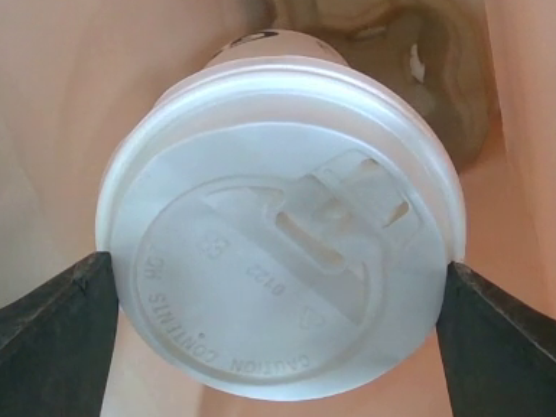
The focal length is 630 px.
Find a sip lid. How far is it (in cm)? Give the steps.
Location: (282, 237)
Edge pixels: (150, 112), (417, 347)
Size in pixels = √((417 - 150)² + (347 - 112)²) = 356 px
Actual size ≈ 8.1 cm
Depth = focal length × actual size / size in pixels = 630 × 8.1 / 356 = 14.3 cm
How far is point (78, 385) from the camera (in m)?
0.117
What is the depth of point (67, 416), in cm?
11.0
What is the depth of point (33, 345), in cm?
9.6
